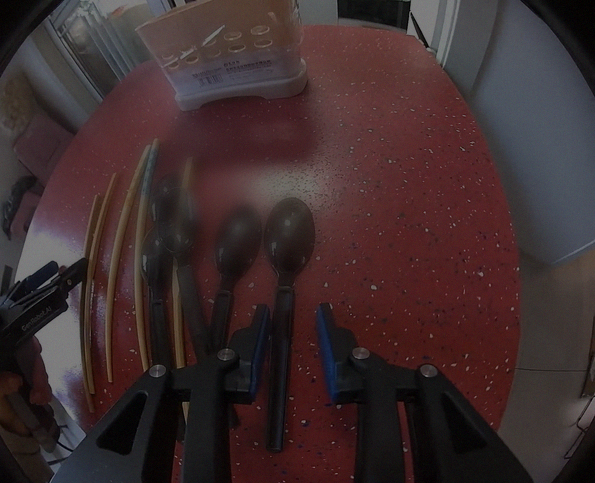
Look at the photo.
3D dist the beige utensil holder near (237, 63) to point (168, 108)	13.6cm
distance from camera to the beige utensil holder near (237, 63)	15.8cm
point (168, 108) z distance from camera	23.0cm
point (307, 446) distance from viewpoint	10.3cm
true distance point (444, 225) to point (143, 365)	24.2cm
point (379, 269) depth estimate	13.4cm
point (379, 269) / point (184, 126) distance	24.1cm
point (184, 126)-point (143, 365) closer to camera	Point (143, 365)
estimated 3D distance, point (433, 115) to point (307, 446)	30.7cm
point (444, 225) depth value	13.7cm
